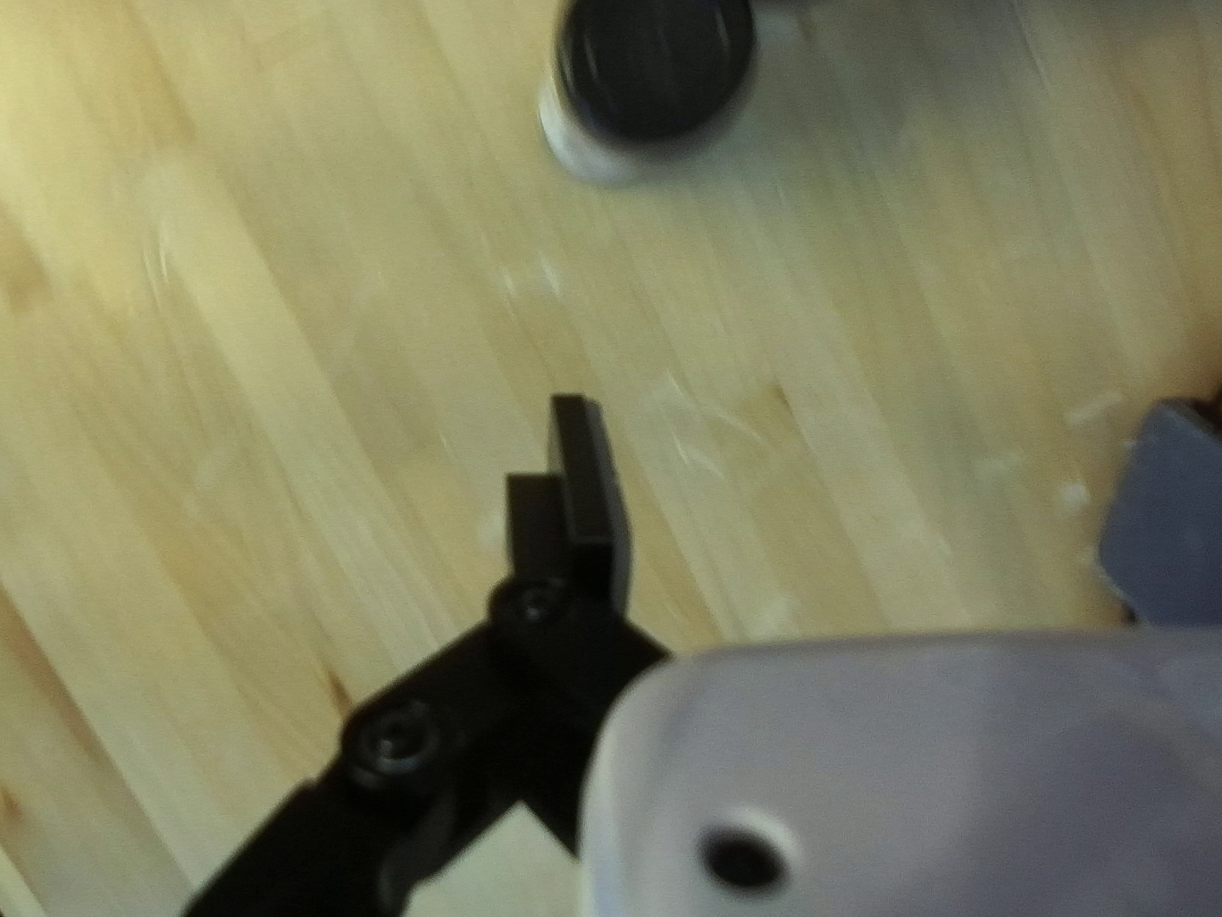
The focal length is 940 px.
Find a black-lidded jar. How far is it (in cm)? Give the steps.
Location: (653, 44)
Edge pixels: (556, 40), (740, 94)
Size in pixels = √((740 - 556)² + (94 - 40)²) = 192 px
True size ≈ 4.3 cm
Distance = focal length · true size / size in pixels = 940 · 4.3 / 192 = 21.1 cm
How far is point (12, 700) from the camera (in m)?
0.35
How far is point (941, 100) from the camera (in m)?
0.31
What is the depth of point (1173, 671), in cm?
7.7
